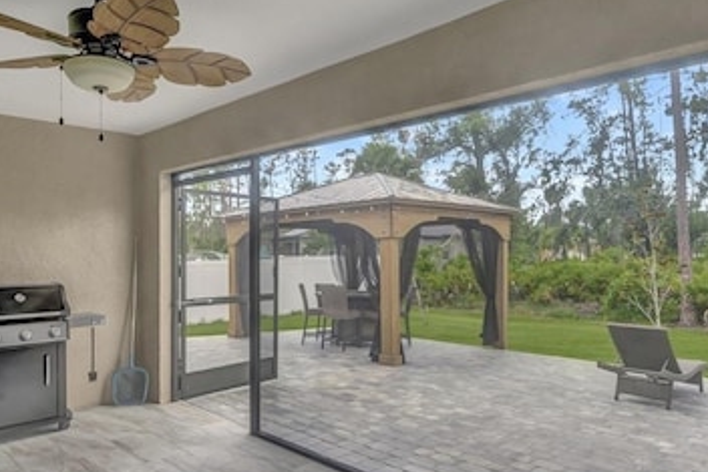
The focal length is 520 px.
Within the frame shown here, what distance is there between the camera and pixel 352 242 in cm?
619

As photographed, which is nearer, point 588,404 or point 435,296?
point 588,404

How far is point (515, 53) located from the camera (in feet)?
8.05

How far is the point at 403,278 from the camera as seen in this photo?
590 centimetres

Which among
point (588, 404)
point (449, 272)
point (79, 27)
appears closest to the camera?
point (79, 27)

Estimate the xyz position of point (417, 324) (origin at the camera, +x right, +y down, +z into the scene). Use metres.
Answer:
(0.71, 1.02, 5.92)

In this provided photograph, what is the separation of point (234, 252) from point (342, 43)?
2717 mm

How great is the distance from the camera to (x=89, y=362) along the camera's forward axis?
473 cm

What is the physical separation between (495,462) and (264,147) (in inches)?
109

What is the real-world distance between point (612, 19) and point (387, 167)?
2.95m

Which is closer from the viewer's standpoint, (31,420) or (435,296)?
(31,420)

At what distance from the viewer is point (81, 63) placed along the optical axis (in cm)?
200

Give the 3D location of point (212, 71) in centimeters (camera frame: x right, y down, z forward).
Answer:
(-63, -72, 230)

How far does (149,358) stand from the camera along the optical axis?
16.2 feet

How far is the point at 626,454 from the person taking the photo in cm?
365

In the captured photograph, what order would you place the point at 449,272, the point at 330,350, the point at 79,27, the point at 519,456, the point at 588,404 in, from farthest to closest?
the point at 330,350 > the point at 449,272 > the point at 588,404 > the point at 519,456 > the point at 79,27

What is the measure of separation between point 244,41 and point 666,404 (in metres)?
3.79

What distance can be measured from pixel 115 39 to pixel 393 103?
1.45 meters

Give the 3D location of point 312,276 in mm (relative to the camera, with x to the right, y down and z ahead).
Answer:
(-497, 481, 6082)

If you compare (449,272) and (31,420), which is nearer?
(31,420)

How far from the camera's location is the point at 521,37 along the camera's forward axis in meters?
2.44

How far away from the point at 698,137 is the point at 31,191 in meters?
4.87

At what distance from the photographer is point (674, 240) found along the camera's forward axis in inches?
118
